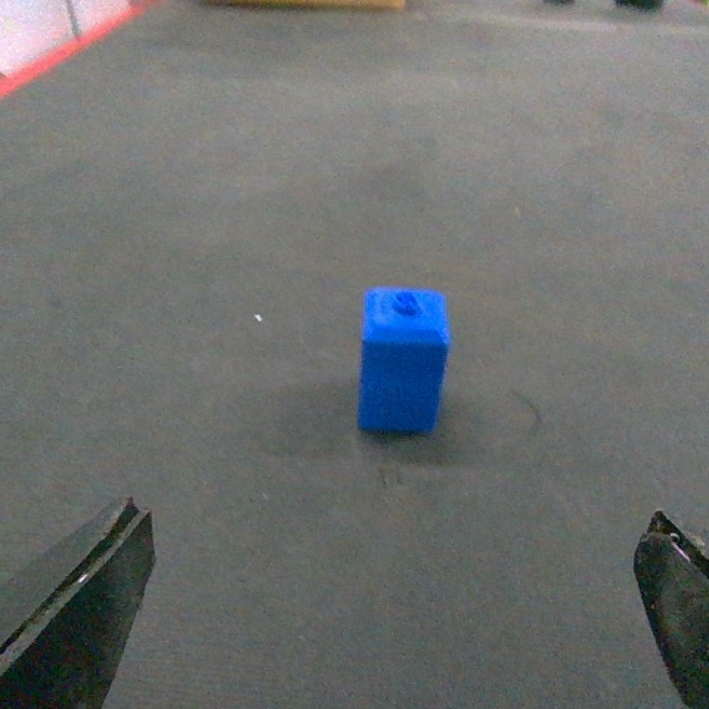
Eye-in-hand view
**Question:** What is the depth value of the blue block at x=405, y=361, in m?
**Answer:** 0.308m or so.

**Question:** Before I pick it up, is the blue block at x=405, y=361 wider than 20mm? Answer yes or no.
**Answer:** Yes

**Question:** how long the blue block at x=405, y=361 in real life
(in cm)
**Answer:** I'd guess 8.2cm.

